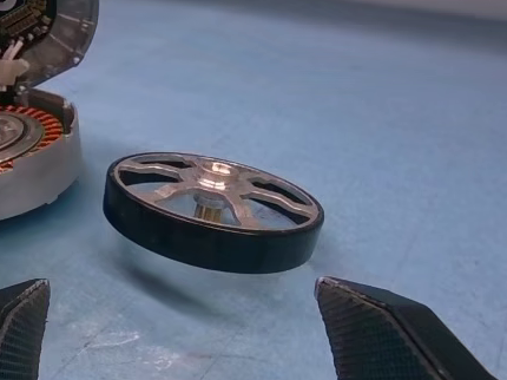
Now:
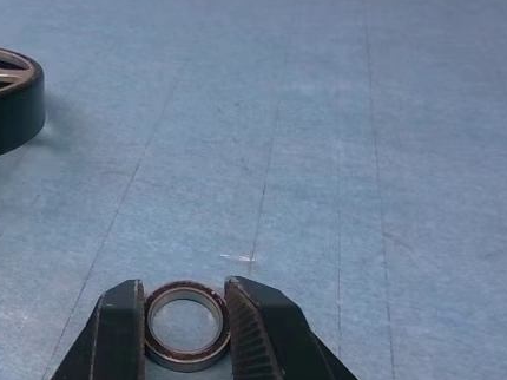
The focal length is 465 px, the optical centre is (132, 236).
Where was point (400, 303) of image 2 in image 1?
out of view
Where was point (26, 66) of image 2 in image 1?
[309, 202]
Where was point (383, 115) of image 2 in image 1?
out of view
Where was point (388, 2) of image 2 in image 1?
out of view
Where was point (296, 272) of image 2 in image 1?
out of view
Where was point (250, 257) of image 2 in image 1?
out of view
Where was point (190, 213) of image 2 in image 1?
hidden
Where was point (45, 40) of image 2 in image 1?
[299, 169]
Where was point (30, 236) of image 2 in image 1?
[296, 333]
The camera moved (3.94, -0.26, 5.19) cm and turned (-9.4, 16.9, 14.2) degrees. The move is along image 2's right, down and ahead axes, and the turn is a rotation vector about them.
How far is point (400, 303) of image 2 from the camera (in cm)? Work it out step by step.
Same point in image 1: out of view, so can't triangulate
Estimated depth ~ 11.3 cm
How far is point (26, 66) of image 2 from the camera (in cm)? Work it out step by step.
Same point in image 1: (309, 202)
Lens distortion: small
With the camera's turn undone = (309, 202) rotated by (9.4, -16.9, -14.2) degrees = (146, 103)
Shift in x = 146 - 26 = 120 px
Pixels from centre = 146 - 132 = 14 px
Depth = (focal length * move right - pixels from centre * move ahead) / shift = (465 * 3.94 - 14 * 5.19) / 120 = (1832.1 - 72.66) / 120 = 1759.44 / 120 = 14.7 cm
